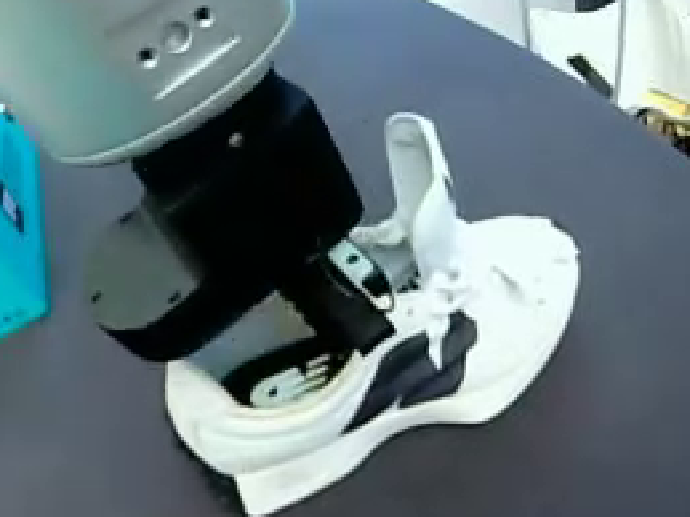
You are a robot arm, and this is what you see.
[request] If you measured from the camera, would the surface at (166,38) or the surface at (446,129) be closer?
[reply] The surface at (166,38)
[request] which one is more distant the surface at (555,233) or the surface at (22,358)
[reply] The surface at (22,358)
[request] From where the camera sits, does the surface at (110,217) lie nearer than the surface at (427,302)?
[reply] No
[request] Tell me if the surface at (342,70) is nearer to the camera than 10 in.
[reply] No
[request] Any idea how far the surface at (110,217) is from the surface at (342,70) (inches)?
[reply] 13.5 in
